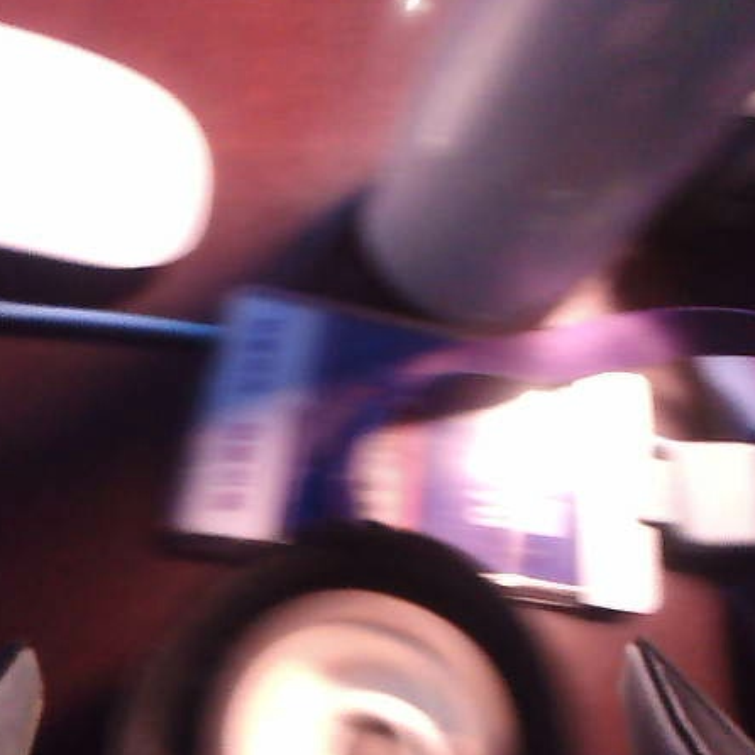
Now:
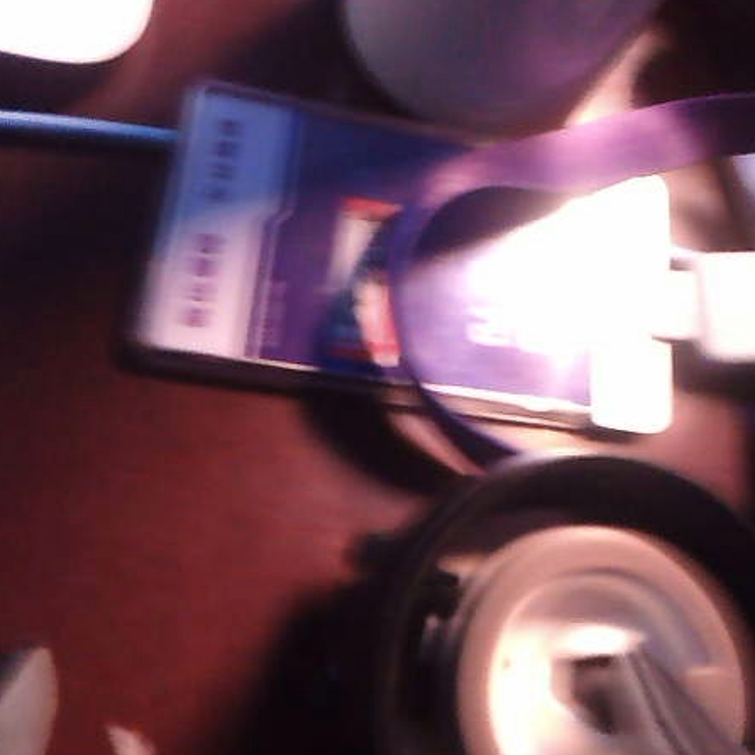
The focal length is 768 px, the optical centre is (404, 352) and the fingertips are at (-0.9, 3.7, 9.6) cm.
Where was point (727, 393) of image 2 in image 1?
[703, 572]
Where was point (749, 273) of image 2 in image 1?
[722, 463]
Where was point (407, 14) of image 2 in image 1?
[426, 235]
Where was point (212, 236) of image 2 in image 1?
[249, 424]
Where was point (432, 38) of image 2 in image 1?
[447, 255]
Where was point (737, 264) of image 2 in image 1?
[710, 455]
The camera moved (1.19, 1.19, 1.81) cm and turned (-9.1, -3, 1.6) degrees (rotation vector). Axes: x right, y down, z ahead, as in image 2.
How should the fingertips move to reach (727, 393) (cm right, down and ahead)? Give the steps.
Same point in image 1: (703, 572)
Lens distortion: small
Corrected for the turn = (703, 572) rotated by (9.1, 3, -1.6) degrees = (744, 439)
Parallax in y = 439 - 393 = 46 px
Pixels from centre = 439 - 352 = 87 px
Depth = (focal length * move down - pixels from centre * move ahead) / parallax = (768 * 1.19 - 87 * 1.81) / 46 = (913.92 - 157.47) / 46 = 756.45 / 46 = 16.4 cm
Right of the camera = (x - centre x) * depth / focal length = (727 - 404) * 16.4 / 768 = 6.9 cm
Down from the camera = (y - centre y) * depth / focal length = (393 - 352) * 16.4 / 768 = 0.9 cm
Offset = (right, down, depth) - fingertips = (6.9, 0.9, 16.4) - (-0.9, 3.7, 9.6) = (7.8, -2.8, 6.8) cm
Is that point where the fingertips would close? no
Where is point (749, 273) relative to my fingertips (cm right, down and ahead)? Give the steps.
Same point in image 1: (722, 463)
Lens distortion: small
Corrected for the turn = (722, 463) rotated by (9.1, 3, -1.6) degrees = (768, 332)
Parallax in y = 332 - 273 = 59 px
Pixels from centre = 332 - 352 = -20 px
Depth = (focal length * move down - pixels from centre * move ahead) / parallax = (768 * 1.19 - (-20) * 1.81) / 59 = (913.92 - (-36.2)) / 59 = 950.12 / 59 = 16.1 cm
Right of the camera = (x - centre x) * depth / focal length = (749 - 404) * 16.1 / 768 = 7.2 cm
Down from the camera = (y - centre y) * depth / focal length = (273 - 352) * 16.1 / 768 = -1.7 cm
Offset = (right, down, depth) - fingertips = (7.2, -1.7, 16.1) - (-0.9, 3.7, 9.6) = (8.1, -5.4, 6.5) cm
Is that point where the fingertips would close? no
